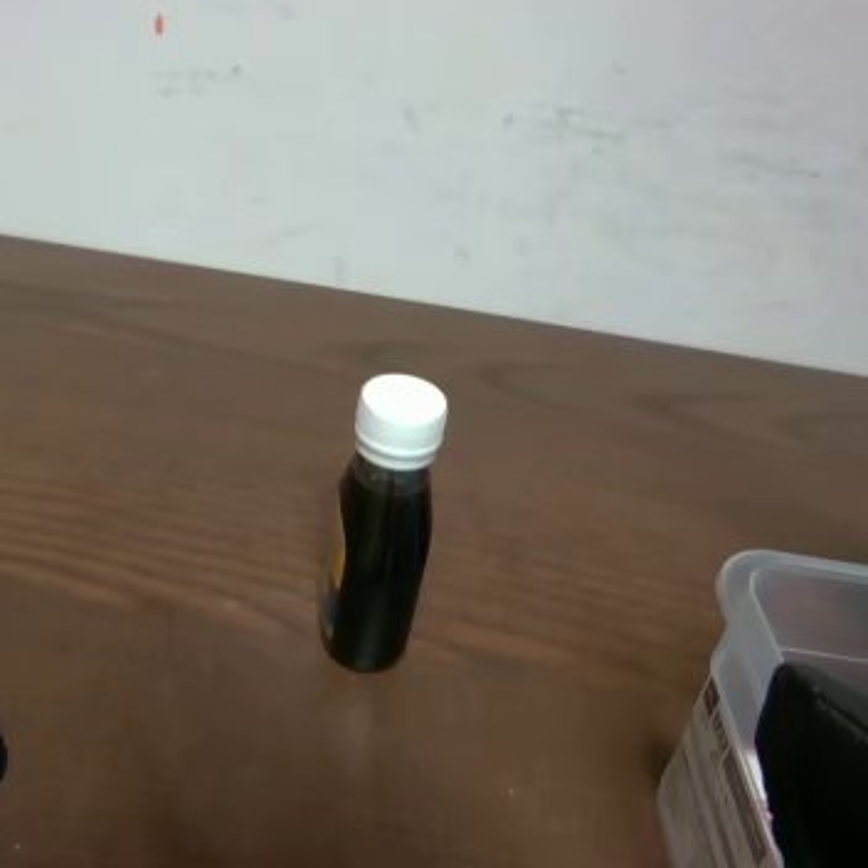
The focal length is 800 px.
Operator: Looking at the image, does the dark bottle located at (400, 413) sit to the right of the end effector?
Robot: yes
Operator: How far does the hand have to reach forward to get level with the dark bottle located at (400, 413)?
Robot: about 16.4 centimetres
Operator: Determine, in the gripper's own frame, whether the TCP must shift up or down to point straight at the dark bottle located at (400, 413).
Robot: down
